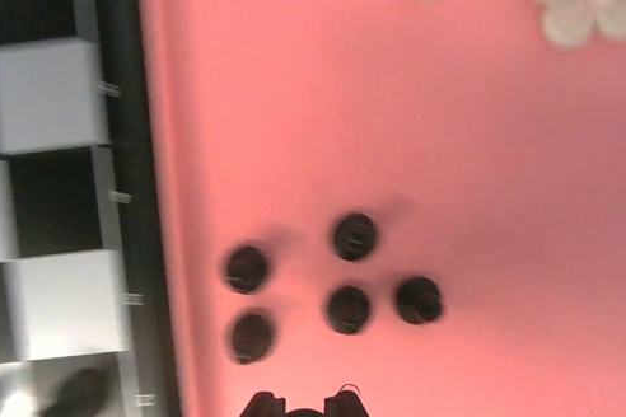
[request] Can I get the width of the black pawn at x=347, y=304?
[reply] I'd say 1.4 centimetres.
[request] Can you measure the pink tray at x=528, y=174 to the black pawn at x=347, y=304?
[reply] Close to 7.3 centimetres.
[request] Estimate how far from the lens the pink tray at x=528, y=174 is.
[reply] 16.2 centimetres from the camera.
